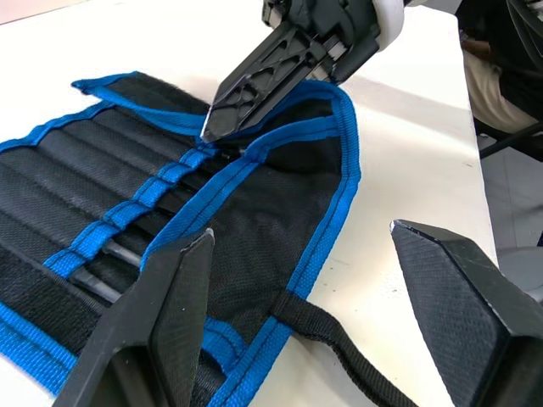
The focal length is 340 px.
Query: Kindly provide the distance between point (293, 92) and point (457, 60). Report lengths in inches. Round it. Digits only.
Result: 14
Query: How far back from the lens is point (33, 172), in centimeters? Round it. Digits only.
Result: 16
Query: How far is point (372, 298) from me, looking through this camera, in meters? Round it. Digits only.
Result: 0.16
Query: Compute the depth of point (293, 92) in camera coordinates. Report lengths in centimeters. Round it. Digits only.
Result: 19
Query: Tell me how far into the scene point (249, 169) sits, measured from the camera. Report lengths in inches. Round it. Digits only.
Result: 7
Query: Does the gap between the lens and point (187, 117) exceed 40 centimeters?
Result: no
